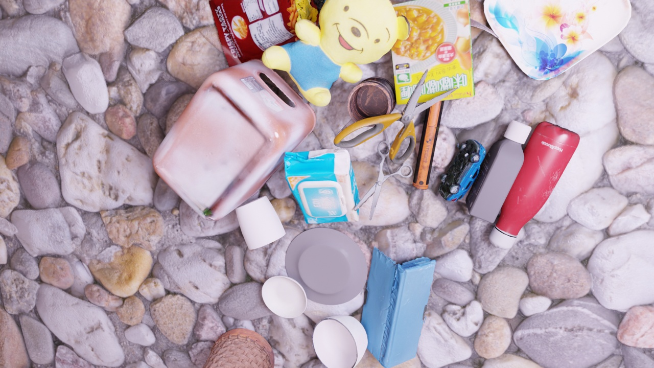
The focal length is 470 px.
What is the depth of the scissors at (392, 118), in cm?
78.1
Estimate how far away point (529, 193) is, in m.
0.794
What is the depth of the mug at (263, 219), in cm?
96.6
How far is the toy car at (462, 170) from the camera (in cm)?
85.7
